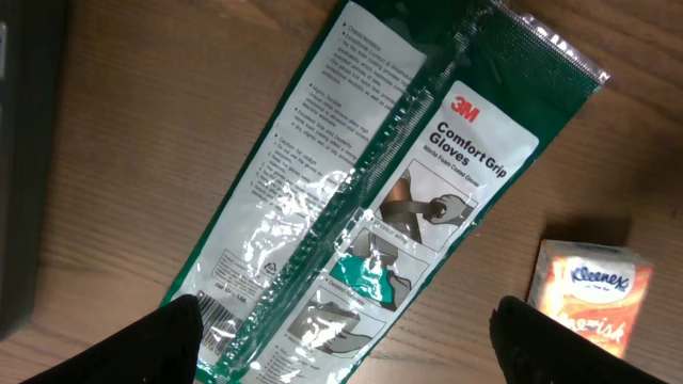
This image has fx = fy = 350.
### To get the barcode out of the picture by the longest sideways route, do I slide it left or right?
right

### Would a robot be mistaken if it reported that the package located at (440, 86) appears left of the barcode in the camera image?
yes

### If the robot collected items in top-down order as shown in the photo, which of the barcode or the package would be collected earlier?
the package

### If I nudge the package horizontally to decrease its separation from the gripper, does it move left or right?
left

